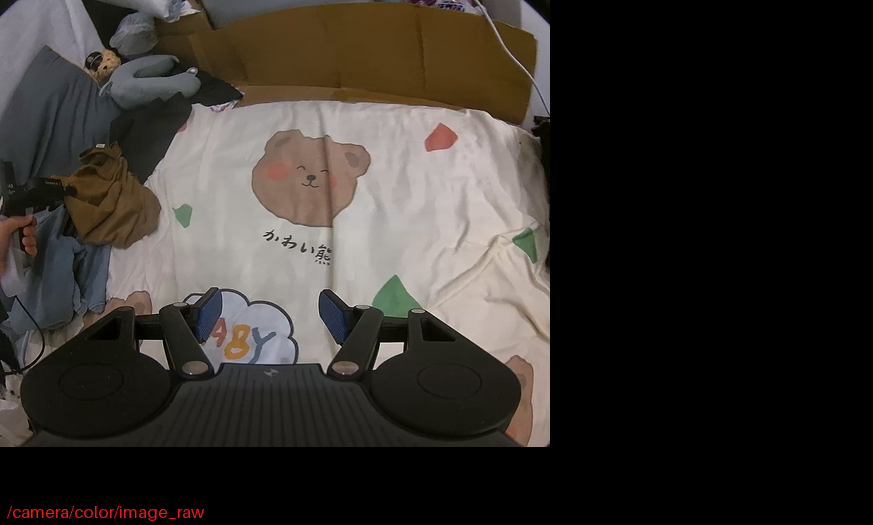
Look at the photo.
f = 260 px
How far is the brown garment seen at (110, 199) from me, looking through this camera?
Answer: ~0.48 m.
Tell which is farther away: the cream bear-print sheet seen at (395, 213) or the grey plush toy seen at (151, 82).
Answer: The grey plush toy.
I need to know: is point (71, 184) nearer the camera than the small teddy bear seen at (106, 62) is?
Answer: Yes.
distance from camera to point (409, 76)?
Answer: ~0.41 m.
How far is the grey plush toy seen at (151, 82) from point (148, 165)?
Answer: ~0.23 m.
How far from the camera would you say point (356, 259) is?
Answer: ~0.30 m.
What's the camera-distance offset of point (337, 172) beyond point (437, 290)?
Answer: ~0.13 m.
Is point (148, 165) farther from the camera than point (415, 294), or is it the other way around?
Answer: Point (148, 165).
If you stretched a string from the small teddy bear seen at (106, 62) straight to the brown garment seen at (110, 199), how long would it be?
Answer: ~0.50 m.
